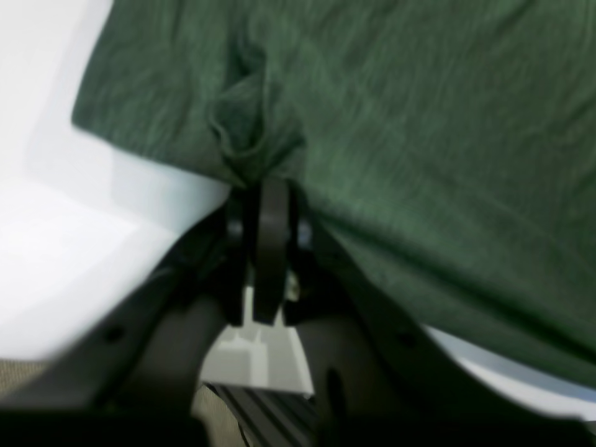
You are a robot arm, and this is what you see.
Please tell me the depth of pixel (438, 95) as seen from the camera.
approximately 174 mm
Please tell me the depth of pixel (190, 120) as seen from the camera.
approximately 117 mm
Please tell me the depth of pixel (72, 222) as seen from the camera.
approximately 110 mm
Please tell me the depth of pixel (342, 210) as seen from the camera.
approximately 145 mm
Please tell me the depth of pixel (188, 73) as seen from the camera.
approximately 117 mm
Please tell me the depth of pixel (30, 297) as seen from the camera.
approximately 104 mm
